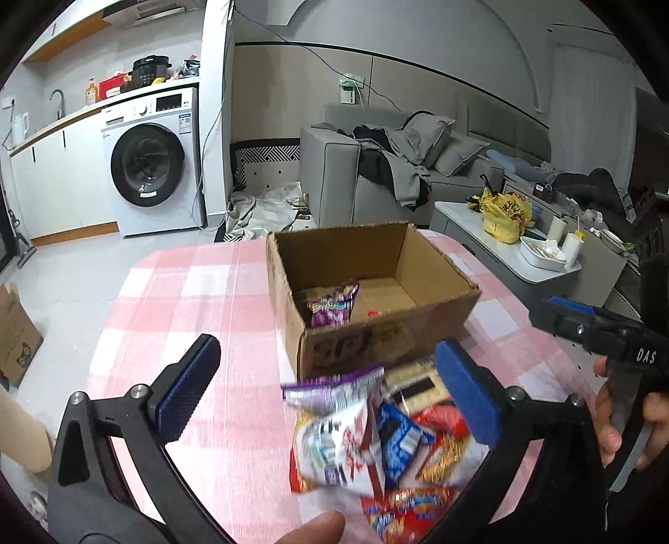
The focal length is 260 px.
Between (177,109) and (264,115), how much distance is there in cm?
96.8

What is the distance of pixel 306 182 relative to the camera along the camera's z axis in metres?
2.014

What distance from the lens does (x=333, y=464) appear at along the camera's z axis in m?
0.180

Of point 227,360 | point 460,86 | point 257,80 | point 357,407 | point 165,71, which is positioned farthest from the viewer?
point 460,86

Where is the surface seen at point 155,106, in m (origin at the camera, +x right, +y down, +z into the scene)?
(-1.121, -0.998, 1.138)

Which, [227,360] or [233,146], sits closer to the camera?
[227,360]

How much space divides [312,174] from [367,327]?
1691 mm

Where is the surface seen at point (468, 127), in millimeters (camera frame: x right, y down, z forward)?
(1699, -1695, 2596)

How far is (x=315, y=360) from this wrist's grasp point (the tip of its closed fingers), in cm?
14.6

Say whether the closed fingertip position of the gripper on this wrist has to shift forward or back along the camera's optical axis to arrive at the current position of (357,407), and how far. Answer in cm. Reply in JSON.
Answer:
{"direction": "forward", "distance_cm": 9.3}

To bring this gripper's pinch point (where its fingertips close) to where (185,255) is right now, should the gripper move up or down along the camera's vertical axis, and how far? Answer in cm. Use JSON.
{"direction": "up", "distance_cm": 5.5}

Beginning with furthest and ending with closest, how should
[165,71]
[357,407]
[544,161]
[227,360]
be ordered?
[544,161], [165,71], [227,360], [357,407]

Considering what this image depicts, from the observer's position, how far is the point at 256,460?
0.226m

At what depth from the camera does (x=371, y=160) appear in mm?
1476

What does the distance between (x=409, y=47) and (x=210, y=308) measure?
293.9 centimetres

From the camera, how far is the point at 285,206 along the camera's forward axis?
211.0cm

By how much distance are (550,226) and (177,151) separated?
97.06 inches

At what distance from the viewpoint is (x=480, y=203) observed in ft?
4.021

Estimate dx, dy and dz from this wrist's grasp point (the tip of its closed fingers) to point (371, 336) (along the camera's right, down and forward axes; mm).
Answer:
(43, 43, 137)

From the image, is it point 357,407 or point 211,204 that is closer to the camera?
point 357,407

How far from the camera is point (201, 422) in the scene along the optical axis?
250 millimetres

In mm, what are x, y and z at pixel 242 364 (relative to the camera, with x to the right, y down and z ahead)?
(-126, 142, 334)

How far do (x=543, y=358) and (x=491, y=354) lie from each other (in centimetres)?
13.7

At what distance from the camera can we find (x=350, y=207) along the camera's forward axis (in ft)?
5.302

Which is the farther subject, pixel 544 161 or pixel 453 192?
pixel 544 161

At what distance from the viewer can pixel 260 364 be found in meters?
0.338

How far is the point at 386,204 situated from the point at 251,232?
936 mm
